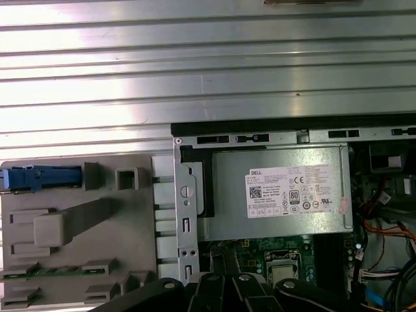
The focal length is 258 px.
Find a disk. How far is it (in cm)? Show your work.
Position in the image: (39, 179)
Edges: (42, 166), (42, 188)
Size in pixels = 188 - 166 = 22 px
Physical size ~ 2.3 cm
Depth = focal length * physical size / size in pixels = 258 * 2.3 / 22 = 27.0 cm
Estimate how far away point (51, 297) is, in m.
0.361
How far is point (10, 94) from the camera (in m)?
0.379
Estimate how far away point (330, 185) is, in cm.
22.5
